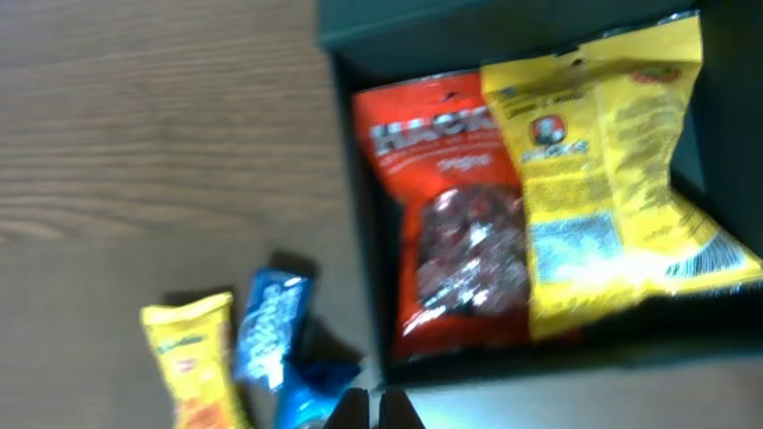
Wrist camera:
Q: To stack the dark blue packet at column 279, row 287 on top of the crinkled yellow packet at column 588, row 105, which way across the picture must the dark blue packet at column 279, row 287 be moved, left or right?
1) right
2) left
A: 1)
Q: If the image is revealed gradually from the bottom up, which of the crinkled yellow packet at column 588, row 105 or the dark blue packet at column 279, row 287 appears first?
1) the dark blue packet
2) the crinkled yellow packet
A: 1)
Q: If a robot asked for the item further left, in the camera's view, chose wrongly, which did it take, the crinkled yellow packet at column 588, row 105 or the dark blue packet at column 279, row 287?
1) the dark blue packet
2) the crinkled yellow packet
A: 2)
